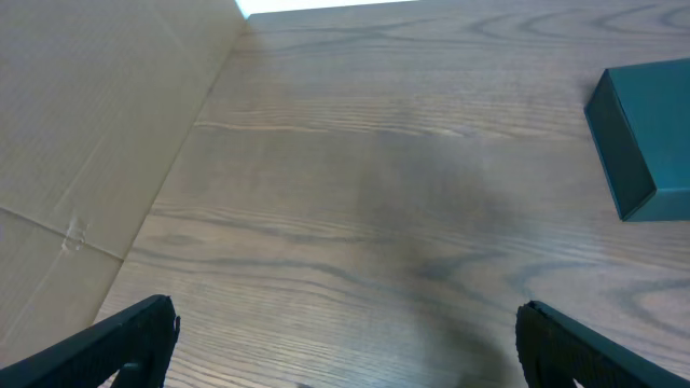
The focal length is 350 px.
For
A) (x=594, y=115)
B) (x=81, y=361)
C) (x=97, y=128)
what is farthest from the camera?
(x=97, y=128)

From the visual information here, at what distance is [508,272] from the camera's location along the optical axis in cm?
43.0

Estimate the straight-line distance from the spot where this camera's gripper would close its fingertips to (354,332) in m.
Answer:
0.36

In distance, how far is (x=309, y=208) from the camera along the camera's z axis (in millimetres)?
538

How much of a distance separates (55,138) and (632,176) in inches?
28.50

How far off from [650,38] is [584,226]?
13.93 inches

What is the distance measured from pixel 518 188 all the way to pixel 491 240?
8.8cm

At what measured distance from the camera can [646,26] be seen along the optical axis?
1.823 ft

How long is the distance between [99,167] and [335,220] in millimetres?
365

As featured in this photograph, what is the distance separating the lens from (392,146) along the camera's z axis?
56.0cm

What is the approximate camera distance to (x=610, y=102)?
43.3 cm

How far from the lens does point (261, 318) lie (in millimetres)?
466

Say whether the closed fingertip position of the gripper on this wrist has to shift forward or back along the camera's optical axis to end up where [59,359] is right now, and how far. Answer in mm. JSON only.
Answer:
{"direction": "back", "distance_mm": 35}

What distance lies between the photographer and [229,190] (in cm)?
59.0

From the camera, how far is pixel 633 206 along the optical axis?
15.78 inches

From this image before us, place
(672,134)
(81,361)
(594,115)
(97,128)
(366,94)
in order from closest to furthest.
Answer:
(81,361) → (672,134) → (594,115) → (97,128) → (366,94)

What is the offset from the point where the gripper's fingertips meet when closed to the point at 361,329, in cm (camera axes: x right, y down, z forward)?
(1.9, 13.3, 33.7)

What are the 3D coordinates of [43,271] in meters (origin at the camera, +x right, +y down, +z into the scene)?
(-0.404, 0.102, 0.461)

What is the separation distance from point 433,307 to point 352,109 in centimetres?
35.8

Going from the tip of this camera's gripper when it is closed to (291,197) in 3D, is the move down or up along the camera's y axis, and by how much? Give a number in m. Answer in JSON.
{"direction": "up", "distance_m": 0.028}

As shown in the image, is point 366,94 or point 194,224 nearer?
point 194,224

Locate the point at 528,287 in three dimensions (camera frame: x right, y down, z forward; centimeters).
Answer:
(21.7, 11.1, 41.6)

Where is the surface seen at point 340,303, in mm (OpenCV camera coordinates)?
(-9, 141, 454)

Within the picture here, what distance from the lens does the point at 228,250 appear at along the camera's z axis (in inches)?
20.88

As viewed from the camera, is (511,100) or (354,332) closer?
(354,332)

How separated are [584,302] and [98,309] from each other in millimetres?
672

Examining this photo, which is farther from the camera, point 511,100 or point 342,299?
point 511,100
